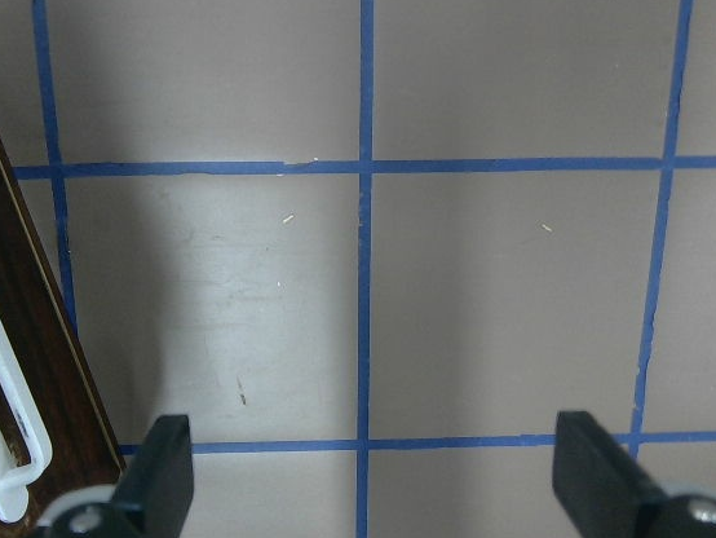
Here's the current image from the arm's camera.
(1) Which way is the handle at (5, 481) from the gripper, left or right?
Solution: left
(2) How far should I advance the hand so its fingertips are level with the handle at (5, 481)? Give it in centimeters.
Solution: around 15.9 cm
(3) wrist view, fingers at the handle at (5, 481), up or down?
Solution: down
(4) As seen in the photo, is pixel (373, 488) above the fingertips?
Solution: no
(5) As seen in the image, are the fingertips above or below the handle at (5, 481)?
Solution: above
